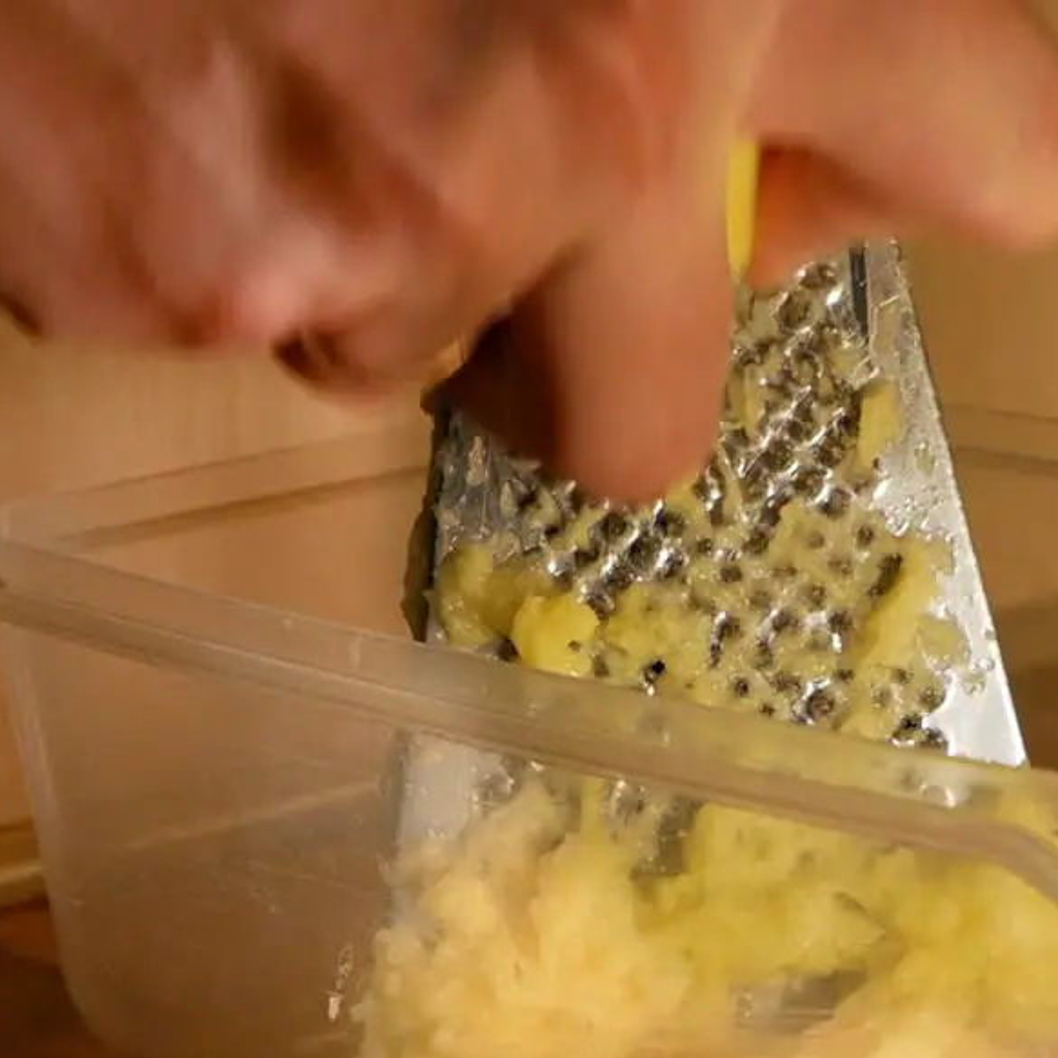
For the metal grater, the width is 0.090 metres.
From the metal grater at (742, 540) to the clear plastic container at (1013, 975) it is 0.124 metres.
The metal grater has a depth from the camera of 0.667 metres.
